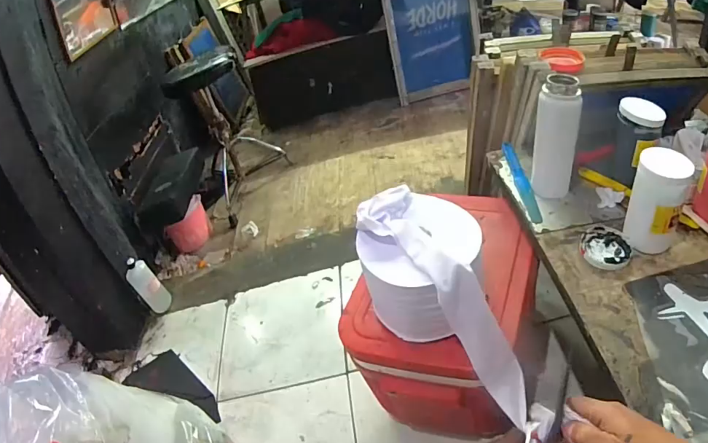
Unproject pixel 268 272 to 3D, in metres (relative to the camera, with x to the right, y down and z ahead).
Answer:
(-0.290, 0.156, 1.472)

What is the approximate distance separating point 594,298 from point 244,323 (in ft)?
3.35

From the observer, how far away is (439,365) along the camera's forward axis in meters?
0.70

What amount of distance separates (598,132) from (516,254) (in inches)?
12.44

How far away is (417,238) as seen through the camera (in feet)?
2.25

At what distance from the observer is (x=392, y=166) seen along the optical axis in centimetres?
184.4

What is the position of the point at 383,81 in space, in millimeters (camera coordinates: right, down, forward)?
(108, -688, 2155)

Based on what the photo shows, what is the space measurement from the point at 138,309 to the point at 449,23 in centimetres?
183.8

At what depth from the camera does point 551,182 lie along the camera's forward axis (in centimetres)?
79.3

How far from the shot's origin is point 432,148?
1.85 m

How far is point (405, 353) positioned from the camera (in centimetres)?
73.6

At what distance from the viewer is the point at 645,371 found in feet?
1.62

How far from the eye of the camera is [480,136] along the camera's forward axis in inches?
48.74

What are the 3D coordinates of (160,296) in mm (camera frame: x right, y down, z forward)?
(-698, 221, 1457)

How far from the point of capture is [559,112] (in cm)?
72.0

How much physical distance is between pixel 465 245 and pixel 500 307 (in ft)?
0.52

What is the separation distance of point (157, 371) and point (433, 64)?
1.79 meters

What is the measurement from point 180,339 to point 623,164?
1343mm
